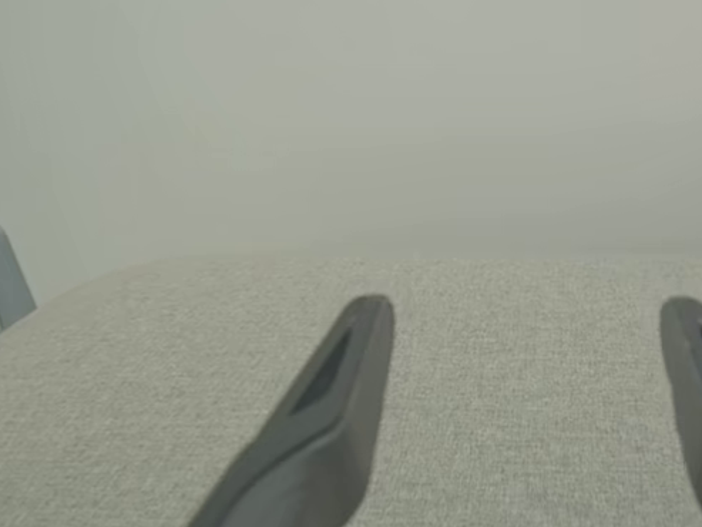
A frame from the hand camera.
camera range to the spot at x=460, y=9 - 637 mm
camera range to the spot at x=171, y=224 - 857 mm
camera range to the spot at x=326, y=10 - 681 mm
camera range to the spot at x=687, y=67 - 588 mm
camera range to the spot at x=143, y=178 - 840 mm
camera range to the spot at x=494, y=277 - 405 mm
